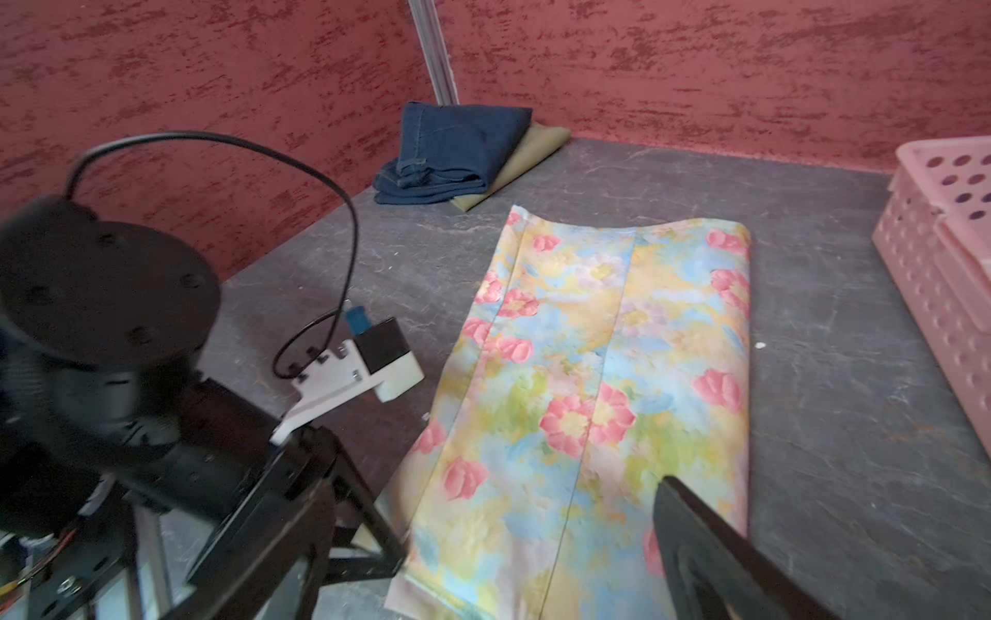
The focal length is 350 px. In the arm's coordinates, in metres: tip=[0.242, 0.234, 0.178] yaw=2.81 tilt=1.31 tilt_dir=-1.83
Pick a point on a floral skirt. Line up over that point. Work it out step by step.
Floral skirt: pixel (590, 397)
Spot straight below the gripper: (555, 609)
Offset right in the image ≈ 0.042 m
Offset up in the image ≈ 0.119 m
Image right, in the arm's axes = (cos(yaw), sin(yaw)) = (cos(2.81), sin(2.81)) = (-0.946, 0.326)
Image up, in the arm's axes = (-sin(yaw), cos(yaw)) = (-0.326, -0.946)
Move = offset right × image right + offset up × image up = 0.042 × (-0.946, 0.326) + 0.119 × (-0.326, -0.946) = (-0.079, -0.099) m
New position = tip + move = (0.242, 0.234) + (-0.079, -0.099) = (0.163, 0.135) m
Length of the move = √((-0.079)² + (-0.099)²) = 0.127 m
Lined up before moving (within 0.02 m)? 0.127 ≥ 0.02, so no
